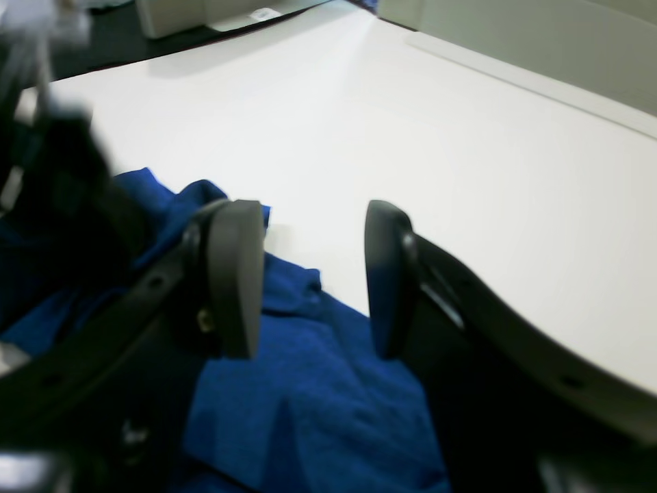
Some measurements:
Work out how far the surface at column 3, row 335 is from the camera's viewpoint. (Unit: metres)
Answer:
~0.246m
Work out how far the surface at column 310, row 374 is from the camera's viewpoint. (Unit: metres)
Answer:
~0.233m
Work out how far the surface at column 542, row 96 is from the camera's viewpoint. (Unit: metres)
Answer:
~0.530m
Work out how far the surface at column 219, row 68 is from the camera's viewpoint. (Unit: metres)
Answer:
~0.527m
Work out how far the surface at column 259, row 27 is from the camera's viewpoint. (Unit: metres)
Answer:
~0.631m
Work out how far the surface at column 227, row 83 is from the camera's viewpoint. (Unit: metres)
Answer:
~0.500m
